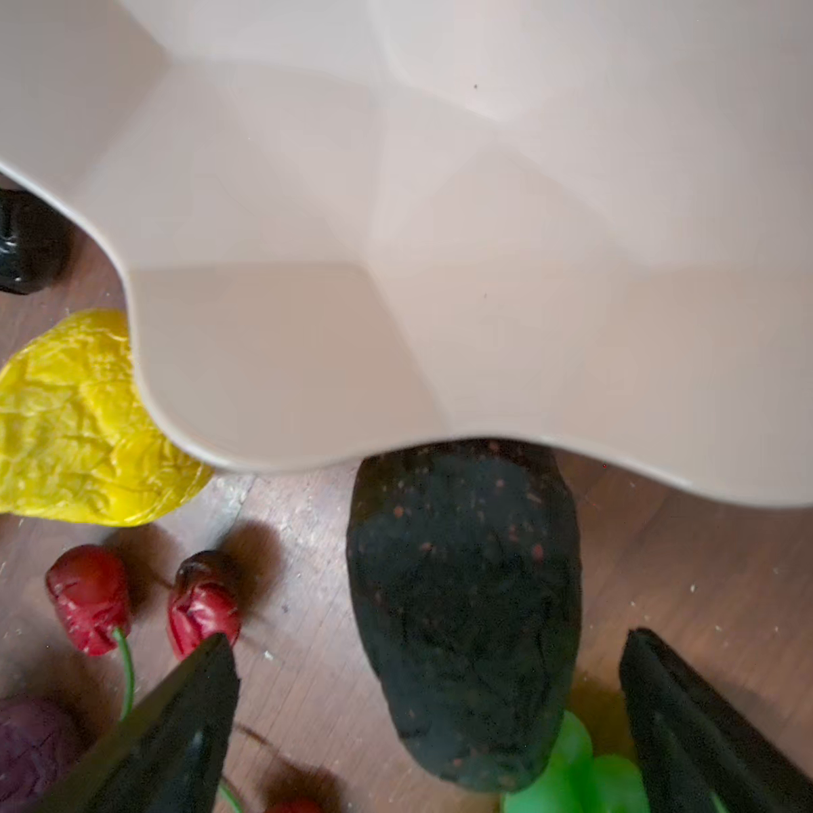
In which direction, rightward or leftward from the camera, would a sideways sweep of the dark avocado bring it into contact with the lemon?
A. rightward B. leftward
B. leftward
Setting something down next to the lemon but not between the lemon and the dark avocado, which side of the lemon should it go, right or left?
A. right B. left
B. left
